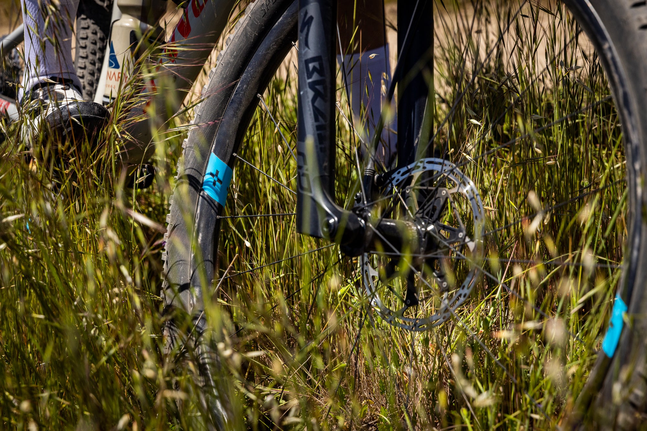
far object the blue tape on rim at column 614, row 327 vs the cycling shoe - the cycling shoe
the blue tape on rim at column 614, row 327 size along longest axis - 2 in
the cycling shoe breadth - 4 in
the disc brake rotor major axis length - 8 in
